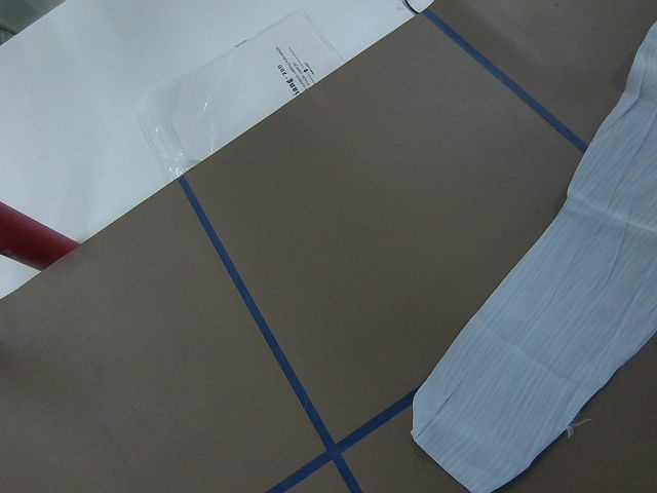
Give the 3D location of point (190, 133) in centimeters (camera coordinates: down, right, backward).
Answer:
(-19.4, -23.2, -79.9)

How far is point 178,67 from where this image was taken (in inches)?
34.07

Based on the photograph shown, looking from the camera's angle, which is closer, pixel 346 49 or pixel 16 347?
pixel 16 347

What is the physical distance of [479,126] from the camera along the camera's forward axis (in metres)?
0.559

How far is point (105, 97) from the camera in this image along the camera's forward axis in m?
0.882

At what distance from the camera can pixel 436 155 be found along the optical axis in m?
0.559

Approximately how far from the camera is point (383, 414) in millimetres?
469

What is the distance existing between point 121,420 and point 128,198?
0.380m

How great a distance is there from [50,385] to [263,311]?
0.898 feet

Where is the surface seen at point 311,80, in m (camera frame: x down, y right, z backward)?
(-0.275, -0.029, -0.779)

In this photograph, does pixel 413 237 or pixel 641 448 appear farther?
pixel 413 237

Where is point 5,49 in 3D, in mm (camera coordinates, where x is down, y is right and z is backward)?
(-425, -689, -1010)

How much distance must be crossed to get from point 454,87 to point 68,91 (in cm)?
73.7

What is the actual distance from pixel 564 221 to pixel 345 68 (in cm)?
33.9

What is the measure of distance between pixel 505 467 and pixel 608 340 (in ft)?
0.499

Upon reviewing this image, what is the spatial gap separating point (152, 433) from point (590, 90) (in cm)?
62.1

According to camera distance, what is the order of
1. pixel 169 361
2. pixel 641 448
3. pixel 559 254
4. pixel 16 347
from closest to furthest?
pixel 641 448 < pixel 559 254 < pixel 169 361 < pixel 16 347

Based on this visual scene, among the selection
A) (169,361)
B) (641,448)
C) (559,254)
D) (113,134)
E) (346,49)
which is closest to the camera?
(641,448)

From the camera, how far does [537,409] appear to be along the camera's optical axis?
0.438 metres

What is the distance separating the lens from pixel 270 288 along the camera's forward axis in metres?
0.547

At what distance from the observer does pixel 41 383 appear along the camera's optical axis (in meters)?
0.570

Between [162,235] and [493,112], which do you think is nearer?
[493,112]

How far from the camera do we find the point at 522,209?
1.680 ft
